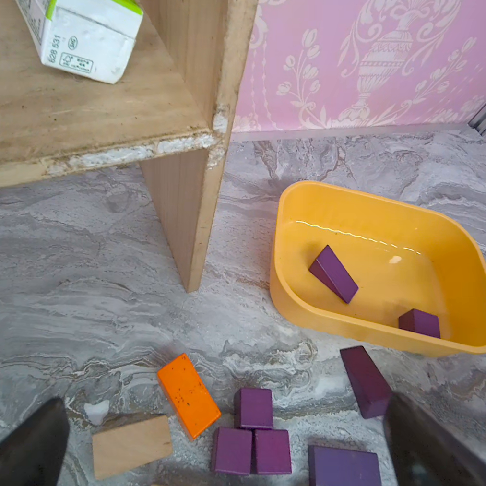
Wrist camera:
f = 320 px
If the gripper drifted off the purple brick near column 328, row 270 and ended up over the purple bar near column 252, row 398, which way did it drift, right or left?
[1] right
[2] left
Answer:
[2] left
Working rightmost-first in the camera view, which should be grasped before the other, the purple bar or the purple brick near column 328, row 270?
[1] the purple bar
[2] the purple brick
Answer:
[2] the purple brick
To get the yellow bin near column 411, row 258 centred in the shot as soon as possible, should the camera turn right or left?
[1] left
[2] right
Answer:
[2] right
